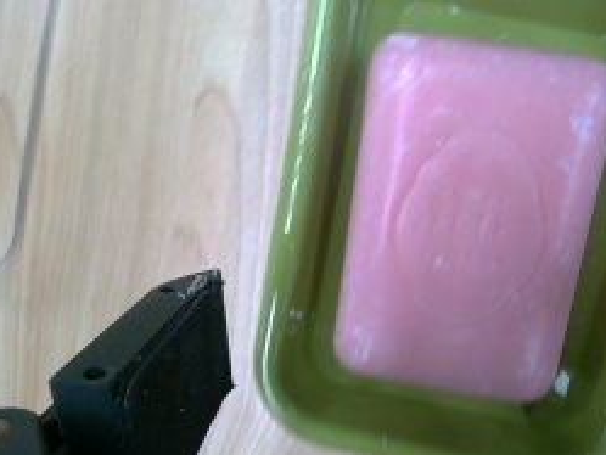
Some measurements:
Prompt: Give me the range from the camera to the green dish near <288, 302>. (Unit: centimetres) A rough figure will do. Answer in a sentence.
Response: The green dish near <288, 302> is at a depth of 13 centimetres.

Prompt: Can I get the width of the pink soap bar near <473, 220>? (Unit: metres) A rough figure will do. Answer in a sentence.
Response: The breadth of the pink soap bar near <473, 220> is about 0.05 metres.

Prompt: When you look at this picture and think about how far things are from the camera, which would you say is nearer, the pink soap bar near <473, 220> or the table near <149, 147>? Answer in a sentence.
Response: In the depth comparison of the pink soap bar near <473, 220> and the table near <149, 147>, the closer one is the pink soap bar.

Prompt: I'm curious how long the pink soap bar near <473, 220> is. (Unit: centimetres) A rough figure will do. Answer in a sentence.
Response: The true length of the pink soap bar near <473, 220>, not its pixel size, is 8 centimetres.

